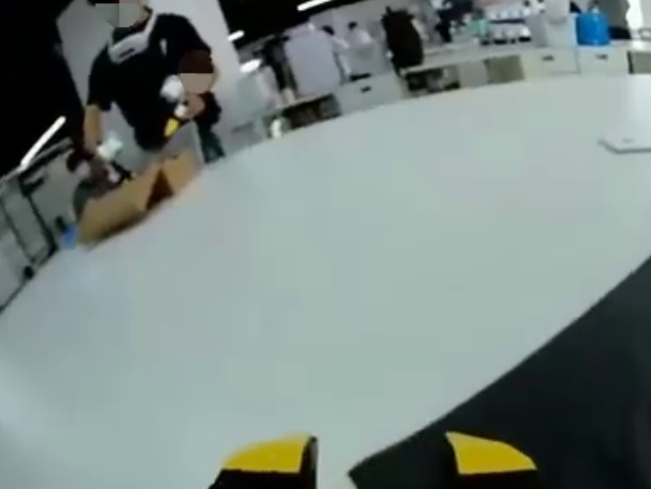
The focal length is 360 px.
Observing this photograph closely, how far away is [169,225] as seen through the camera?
0.692 meters

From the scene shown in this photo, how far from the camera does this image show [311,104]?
7.441 ft

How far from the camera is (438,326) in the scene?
0.212 m

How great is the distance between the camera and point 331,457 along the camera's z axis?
16.1cm

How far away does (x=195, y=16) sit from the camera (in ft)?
7.087

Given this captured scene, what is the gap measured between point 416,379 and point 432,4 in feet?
20.089

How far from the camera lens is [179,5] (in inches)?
79.25

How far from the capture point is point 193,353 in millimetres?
284

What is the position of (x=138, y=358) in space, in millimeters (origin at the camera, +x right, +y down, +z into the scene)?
(-188, 105, 311)

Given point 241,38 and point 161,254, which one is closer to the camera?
point 161,254

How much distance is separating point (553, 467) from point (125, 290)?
555mm

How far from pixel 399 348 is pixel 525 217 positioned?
170 millimetres

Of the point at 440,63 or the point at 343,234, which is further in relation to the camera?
the point at 440,63

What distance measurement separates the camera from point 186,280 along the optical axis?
42.2 cm

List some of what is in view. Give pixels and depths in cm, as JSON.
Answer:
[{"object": "cardboard box", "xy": [130, 191], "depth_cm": 80.9}, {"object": "black sleeve", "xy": [617, 370], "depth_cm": 13.0}, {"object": "person", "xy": [147, 55], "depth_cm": 97.3}, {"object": "white table", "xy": [326, 276], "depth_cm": 31.0}]

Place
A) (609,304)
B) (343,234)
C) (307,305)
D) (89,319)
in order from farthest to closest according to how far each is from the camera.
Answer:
(89,319) → (343,234) → (307,305) → (609,304)

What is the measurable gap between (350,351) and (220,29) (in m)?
2.969

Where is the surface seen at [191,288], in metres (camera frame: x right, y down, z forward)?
(-0.155, 0.047, 0.396)
